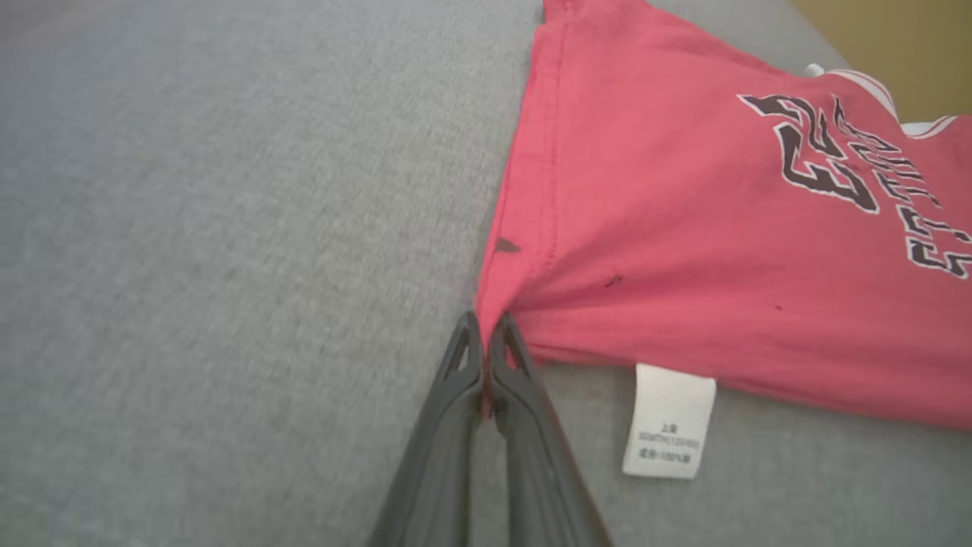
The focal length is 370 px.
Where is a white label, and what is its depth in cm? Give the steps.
Position in the image: (676, 393)
Edges: (662, 476), (677, 371)
Apparent span = sqrt((677 - 662)**2 + (476 - 371)**2) = 106 px
Real span ~ 3.1 cm
Depth = focal length * real span / apparent span = 370 * 3.1 / 106 = 10.8 cm
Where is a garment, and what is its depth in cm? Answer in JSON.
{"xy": [730, 244], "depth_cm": 15.0}
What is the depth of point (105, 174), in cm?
11.2
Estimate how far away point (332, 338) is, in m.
0.104
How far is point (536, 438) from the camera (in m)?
0.066
